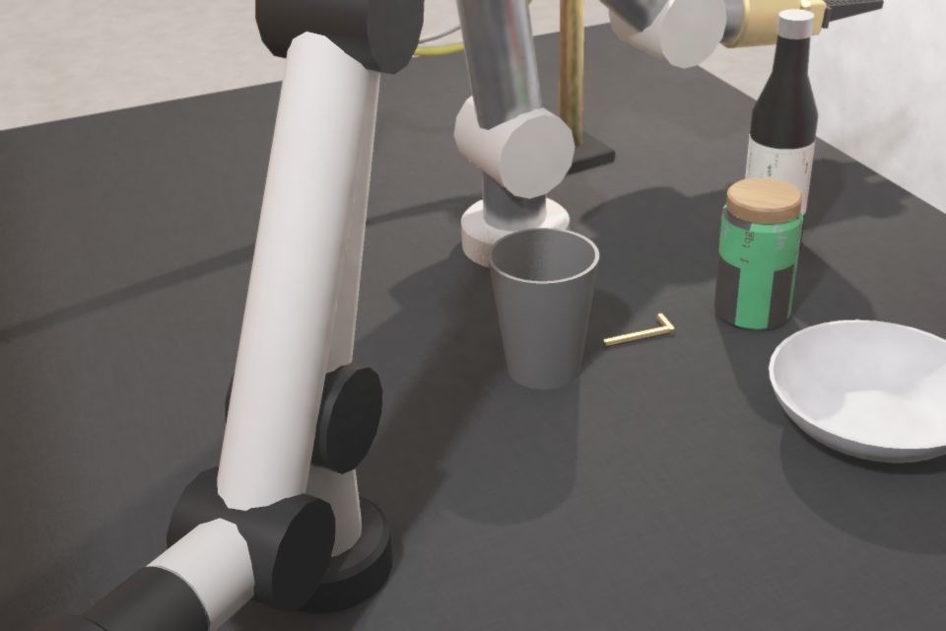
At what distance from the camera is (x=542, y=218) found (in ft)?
3.660

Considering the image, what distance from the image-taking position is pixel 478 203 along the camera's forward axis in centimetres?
115.8

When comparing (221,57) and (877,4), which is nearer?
(877,4)

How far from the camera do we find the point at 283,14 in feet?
2.075

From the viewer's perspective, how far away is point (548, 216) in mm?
1129

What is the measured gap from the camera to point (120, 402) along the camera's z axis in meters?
0.955

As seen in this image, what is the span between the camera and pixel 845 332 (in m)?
0.939

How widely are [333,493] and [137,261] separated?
1.737 ft

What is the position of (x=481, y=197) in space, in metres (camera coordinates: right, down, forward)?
(0.009, -0.128, 1.245)

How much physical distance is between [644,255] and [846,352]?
249mm

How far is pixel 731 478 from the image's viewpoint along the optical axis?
0.846 meters

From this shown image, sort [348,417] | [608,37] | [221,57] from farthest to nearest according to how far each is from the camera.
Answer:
[221,57] → [608,37] → [348,417]

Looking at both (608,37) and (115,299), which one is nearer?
(115,299)

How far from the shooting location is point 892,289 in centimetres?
105.7

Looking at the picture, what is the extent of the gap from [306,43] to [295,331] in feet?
0.522

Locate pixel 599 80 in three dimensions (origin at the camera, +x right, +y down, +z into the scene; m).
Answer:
(0.168, -0.312, 1.519)

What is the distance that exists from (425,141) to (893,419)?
0.683 metres
